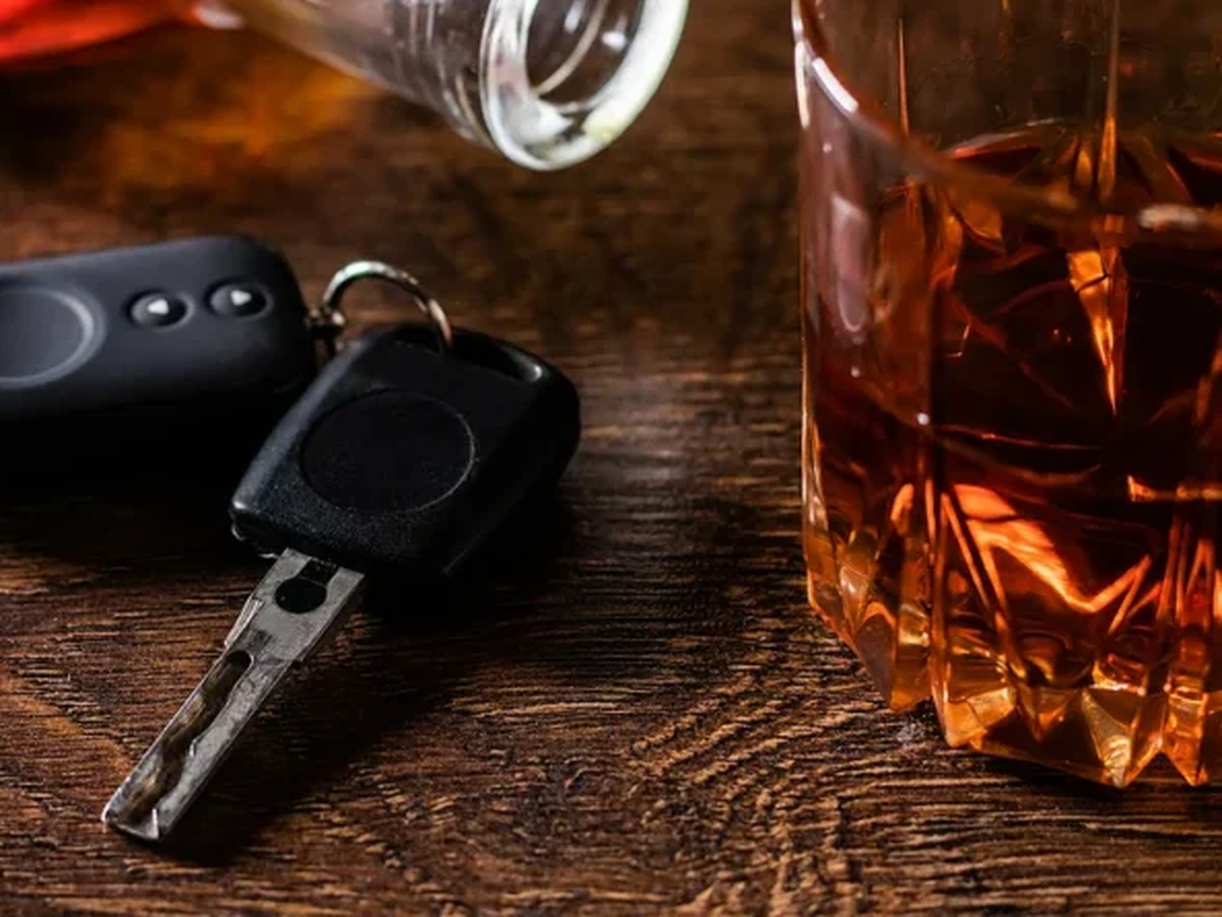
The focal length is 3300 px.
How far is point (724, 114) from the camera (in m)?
0.409
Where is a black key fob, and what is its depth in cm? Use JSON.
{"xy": [75, 365], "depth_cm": 35.3}
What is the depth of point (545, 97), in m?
0.402
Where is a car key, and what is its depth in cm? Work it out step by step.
Position in the image: (359, 522)
Opposite edges: (104, 819), (507, 345)
Span in pixels = √((507 - 104)² + (819 - 345)²) = 622 px
Actual span ≈ 6.4 cm
Depth = focal length · actual span / span in pixels = 3300 · 6.4 / 622 = 34.0 cm
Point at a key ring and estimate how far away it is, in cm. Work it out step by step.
Position in the image: (382, 273)
Opposite edges: (322, 301), (446, 312)
Span in pixels = √((446 - 322)² + (312 - 301)²) = 124 px
Actual span ≈ 1.4 cm
Depth = focal length · actual span / span in pixels = 3300 · 1.4 / 124 = 37.3 cm
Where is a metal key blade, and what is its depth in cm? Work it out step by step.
Position in the image: (233, 691)
Opposite edges: (124, 831), (330, 565)
Span in pixels = √((330 - 124)² + (831 - 565)²) = 336 px
Actual span ≈ 3.3 cm
Depth = focal length · actual span / span in pixels = 3300 · 3.3 / 336 = 32.4 cm
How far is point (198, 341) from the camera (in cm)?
35.5
